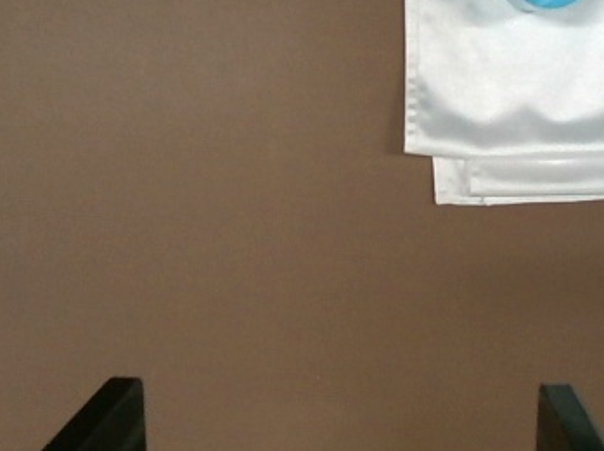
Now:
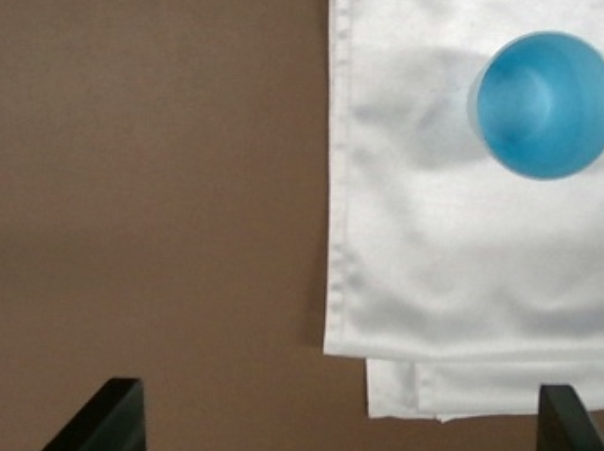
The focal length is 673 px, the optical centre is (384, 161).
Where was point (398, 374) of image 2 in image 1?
[456, 170]
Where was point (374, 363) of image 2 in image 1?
[439, 162]
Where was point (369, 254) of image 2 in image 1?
[434, 85]
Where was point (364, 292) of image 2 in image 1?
[431, 111]
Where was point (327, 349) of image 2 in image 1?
[407, 149]
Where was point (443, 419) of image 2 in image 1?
[488, 203]
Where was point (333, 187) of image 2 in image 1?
[408, 40]
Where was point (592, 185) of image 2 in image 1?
[590, 35]
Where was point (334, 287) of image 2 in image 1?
[410, 107]
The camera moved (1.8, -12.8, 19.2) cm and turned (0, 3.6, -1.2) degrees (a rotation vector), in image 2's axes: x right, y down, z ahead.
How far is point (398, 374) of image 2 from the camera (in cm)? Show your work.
Same point in image 1: (456, 170)
Lens distortion: small
With the camera's turn undone = (456, 170) rotated by (0, -3.6, 1.2) degrees = (413, 171)
Disparity in y = 171 - 374 = -203 px
Pixels from centre = 171 - 161 = 10 px
Depth = (focal length * move down - pixels from centre * move ahead) / disparity = (673 * (-12.8) - 10 * 19.2) / (-203) = (-8614.4 - 192) / (-203) = -8806.4 / (-203) = 43.4 cm
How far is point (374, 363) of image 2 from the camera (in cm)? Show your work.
Same point in image 1: (439, 162)
Lens distortion: small
With the camera's turn undone = (439, 162) rotated by (0, -3.6, 1.2) degrees = (397, 163)
Disparity in y = 163 - 363 = -200 px
Pixels from centre = 163 - 161 = 2 px
Depth = (focal length * move down - pixels from centre * move ahead) / disparity = (673 * (-12.8) - 2 * 19.2) / (-200) = (-8614.4 - 38.4) / (-200) = -8652.8 / (-200) = 43.3 cm
